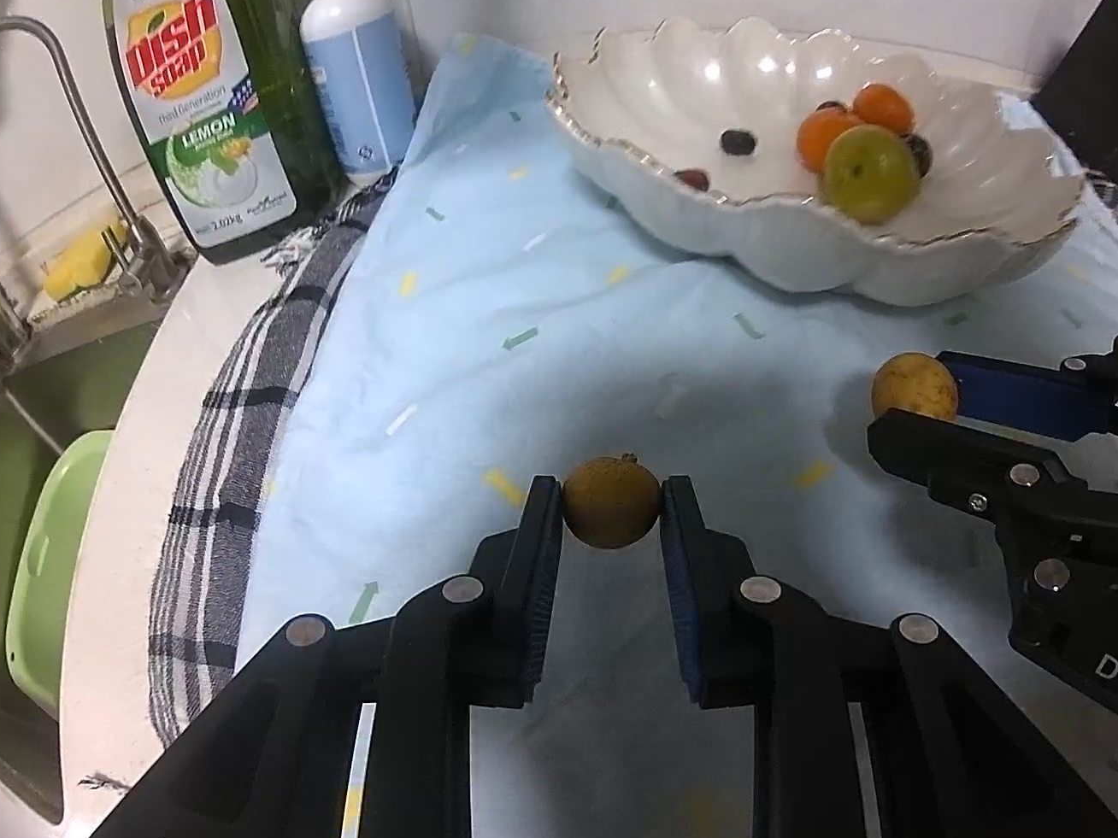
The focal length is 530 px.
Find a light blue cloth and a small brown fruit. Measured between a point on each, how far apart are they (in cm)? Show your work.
Light blue cloth: pixel (509, 334), depth ≈ 20.3 cm
Small brown fruit: pixel (609, 495), depth ≈ 11.2 cm
Difference across the image ≈ 5.5 cm
Depth difference = 20.3 − 11.2 = 9.1 cm
Straight-line distance = √(difference across the image² + depth difference²) = √(5.5² + 9.1²) = 10.6 cm
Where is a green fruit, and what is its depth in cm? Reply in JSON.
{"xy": [870, 179], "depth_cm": 21.9}
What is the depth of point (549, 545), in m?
0.097
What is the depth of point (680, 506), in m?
0.106
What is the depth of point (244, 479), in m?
0.162
